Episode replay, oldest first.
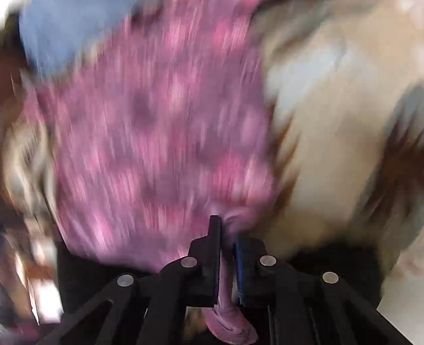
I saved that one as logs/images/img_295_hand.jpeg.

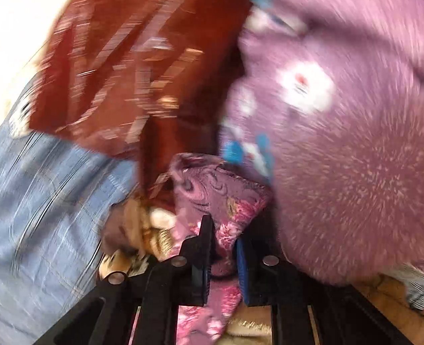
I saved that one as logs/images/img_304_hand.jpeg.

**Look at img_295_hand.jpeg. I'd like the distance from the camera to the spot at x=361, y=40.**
14 cm

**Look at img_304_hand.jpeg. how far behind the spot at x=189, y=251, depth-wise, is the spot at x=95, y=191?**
23 cm

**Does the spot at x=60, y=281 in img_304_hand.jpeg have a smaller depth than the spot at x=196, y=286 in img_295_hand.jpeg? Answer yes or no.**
no

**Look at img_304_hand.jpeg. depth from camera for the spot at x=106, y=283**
6 cm

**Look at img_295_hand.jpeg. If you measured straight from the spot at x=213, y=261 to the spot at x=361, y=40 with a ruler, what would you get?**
24 cm

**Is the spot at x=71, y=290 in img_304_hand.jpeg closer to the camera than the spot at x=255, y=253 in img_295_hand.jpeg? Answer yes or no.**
no

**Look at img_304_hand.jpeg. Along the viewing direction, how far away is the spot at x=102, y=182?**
32 cm

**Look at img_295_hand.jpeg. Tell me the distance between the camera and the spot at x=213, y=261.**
8 cm

